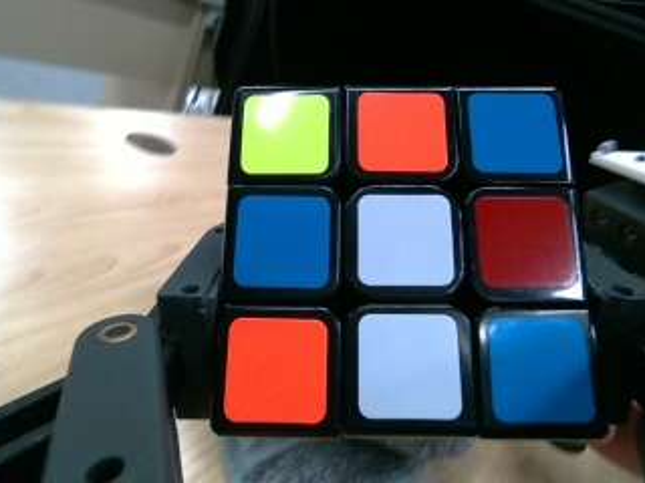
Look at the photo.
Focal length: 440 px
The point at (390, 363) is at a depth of 71 mm.
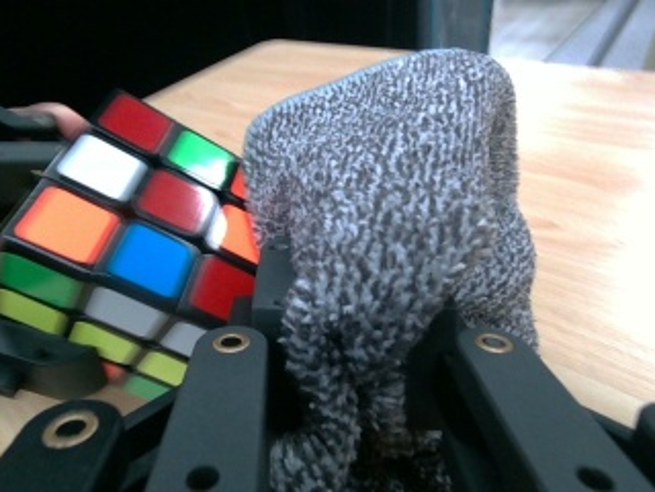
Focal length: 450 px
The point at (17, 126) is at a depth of 154 mm.
